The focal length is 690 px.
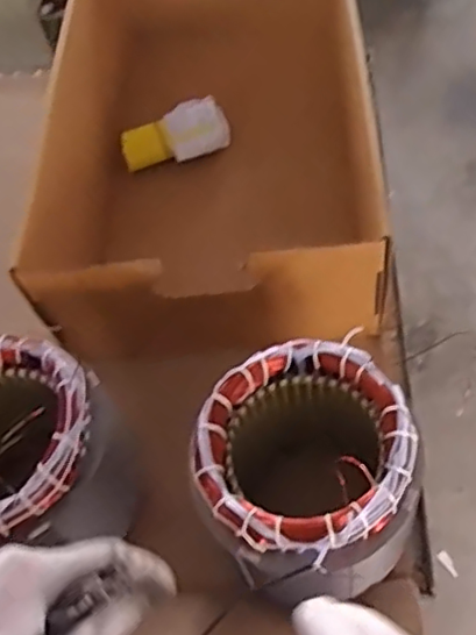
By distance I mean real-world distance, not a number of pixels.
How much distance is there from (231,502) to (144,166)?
482 millimetres

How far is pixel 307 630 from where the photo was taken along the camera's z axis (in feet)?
0.970

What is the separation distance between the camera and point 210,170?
836mm

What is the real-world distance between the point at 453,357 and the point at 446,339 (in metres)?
0.069

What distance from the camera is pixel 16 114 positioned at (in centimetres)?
94.7

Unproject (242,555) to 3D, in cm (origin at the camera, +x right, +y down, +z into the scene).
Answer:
(0.6, 14.7, 44.5)

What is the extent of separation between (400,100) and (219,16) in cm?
133.5

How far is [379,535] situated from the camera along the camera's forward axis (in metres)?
0.435

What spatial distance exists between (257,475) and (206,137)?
0.409m

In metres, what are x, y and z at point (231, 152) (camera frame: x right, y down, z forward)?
(-0.006, -0.212, 0.864)

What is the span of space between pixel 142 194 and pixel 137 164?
36 millimetres

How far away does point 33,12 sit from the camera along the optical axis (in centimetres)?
142.7

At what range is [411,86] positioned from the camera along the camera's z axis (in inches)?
80.68

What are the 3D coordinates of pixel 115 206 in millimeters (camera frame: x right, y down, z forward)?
(-131, -125, 769)

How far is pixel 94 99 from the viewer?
2.407 feet

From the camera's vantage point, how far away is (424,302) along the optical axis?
163.5 centimetres

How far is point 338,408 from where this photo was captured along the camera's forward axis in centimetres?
56.5

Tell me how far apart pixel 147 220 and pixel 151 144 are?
0.088 metres
